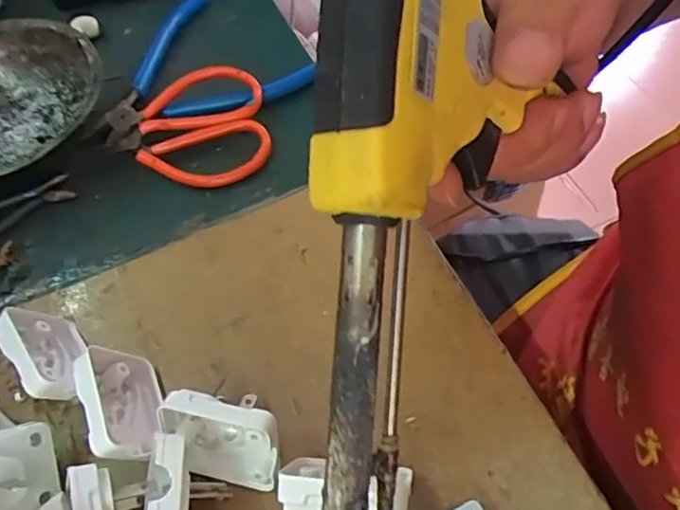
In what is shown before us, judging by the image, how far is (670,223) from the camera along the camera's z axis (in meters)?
0.27

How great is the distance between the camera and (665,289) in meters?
0.26

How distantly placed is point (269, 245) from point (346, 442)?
0.17 meters

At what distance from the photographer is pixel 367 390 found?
16.8 cm

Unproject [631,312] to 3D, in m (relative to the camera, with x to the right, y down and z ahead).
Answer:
(0.139, 0.027, 0.287)

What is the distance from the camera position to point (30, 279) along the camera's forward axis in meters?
0.33

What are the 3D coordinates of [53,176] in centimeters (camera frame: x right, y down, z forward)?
(-17.0, -4.6, 35.7)

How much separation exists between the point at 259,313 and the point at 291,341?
24 millimetres

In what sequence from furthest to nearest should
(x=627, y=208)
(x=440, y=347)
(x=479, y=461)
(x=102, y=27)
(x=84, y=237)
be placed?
1. (x=102, y=27)
2. (x=84, y=237)
3. (x=627, y=208)
4. (x=440, y=347)
5. (x=479, y=461)

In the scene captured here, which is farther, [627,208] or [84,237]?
[84,237]

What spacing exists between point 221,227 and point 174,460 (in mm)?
144

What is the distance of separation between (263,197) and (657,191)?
200mm

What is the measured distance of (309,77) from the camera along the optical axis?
1.243ft

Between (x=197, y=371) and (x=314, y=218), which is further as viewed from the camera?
(x=314, y=218)

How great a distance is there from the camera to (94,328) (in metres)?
0.30

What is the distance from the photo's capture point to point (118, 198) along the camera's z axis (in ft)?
1.15

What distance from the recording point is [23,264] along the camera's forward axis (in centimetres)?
32.9

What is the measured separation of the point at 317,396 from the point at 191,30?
0.29 metres

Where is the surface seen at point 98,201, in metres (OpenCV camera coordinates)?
(-0.141, -0.031, 0.351)

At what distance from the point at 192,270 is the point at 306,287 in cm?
6.3

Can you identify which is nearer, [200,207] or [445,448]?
[445,448]

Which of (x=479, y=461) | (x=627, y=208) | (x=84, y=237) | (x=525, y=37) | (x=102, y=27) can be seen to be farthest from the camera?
(x=102, y=27)

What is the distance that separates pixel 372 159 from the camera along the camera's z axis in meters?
0.16
